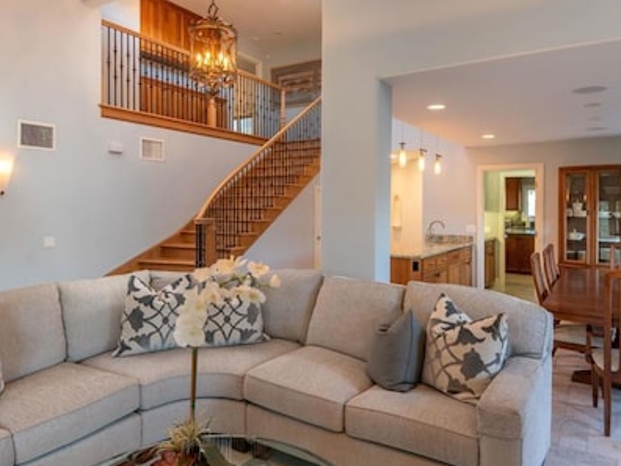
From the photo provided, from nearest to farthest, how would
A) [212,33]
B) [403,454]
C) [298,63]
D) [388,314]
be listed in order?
[403,454] → [388,314] → [212,33] → [298,63]

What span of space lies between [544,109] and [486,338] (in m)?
2.75

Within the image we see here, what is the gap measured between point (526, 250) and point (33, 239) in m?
8.64

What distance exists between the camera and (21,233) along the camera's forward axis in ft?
15.1

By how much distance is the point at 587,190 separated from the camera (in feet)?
19.6

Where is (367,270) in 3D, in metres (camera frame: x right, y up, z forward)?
(0.43, -0.27, 3.46)

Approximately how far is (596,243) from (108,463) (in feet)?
20.1

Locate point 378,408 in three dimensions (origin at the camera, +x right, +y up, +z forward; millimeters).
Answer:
(324, -824, 2265)

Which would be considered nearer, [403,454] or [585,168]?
[403,454]

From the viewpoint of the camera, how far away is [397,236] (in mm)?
7119

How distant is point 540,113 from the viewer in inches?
171

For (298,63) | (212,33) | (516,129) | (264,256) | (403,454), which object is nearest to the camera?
(403,454)

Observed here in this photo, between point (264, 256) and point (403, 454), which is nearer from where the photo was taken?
point (403, 454)

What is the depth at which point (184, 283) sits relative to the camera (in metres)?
3.16

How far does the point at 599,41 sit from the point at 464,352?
6.02ft

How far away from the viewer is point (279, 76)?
9848 mm

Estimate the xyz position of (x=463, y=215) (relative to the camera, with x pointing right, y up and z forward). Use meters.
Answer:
(2.30, 0.28, 6.95)

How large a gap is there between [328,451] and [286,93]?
8265mm

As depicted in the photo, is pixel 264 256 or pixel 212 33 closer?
pixel 212 33

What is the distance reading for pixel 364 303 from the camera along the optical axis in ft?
9.86

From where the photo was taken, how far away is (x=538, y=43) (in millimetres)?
2621

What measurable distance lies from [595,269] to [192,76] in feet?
16.0

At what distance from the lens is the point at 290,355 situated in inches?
114
